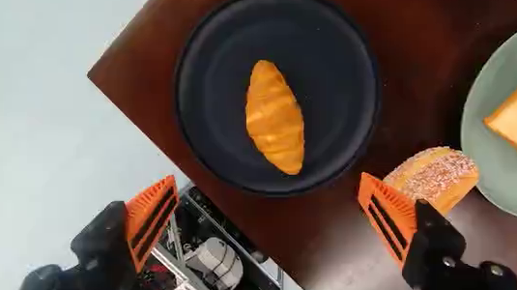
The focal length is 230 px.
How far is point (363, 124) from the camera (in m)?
0.291
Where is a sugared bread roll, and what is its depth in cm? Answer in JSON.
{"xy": [434, 175], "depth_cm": 25.6}
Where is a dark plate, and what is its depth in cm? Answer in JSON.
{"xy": [337, 48], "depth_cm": 28.4}
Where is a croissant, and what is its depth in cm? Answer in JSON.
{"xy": [275, 117], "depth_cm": 26.3}
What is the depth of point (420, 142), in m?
0.304
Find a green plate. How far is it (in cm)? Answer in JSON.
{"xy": [500, 92], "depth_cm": 28.0}
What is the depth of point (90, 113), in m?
1.114
